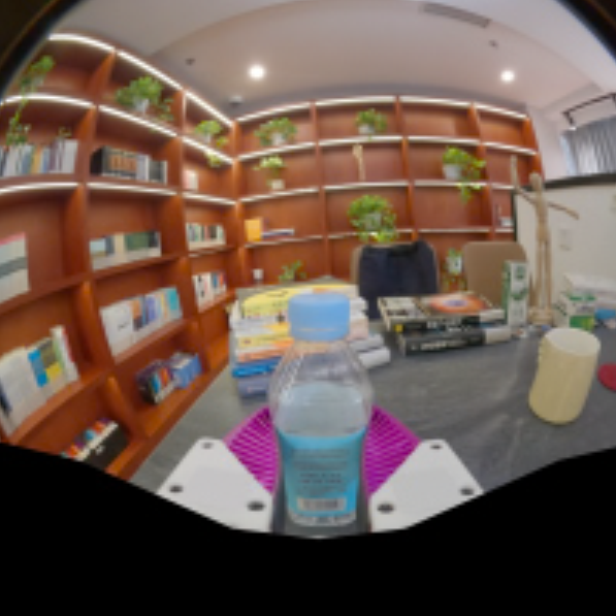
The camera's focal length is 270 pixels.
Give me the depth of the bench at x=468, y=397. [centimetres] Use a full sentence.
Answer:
In camera coordinates, the bench at x=468, y=397 has a depth of 27 centimetres.
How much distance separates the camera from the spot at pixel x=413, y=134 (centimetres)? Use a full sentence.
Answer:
The range from the camera to the spot at pixel x=413, y=134 is 192 centimetres.
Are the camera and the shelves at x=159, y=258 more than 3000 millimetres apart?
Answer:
no
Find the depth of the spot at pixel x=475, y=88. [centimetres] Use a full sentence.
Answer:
From where the picture was taken, the spot at pixel x=475, y=88 is about 155 centimetres away.
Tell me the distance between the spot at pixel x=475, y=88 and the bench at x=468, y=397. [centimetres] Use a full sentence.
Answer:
Taking depth into account, the spot at pixel x=475, y=88 and the bench at x=468, y=397 are 298 centimetres apart.
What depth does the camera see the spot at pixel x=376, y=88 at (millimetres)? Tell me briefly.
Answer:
The spot at pixel x=376, y=88 sits 1884 millimetres from the camera.
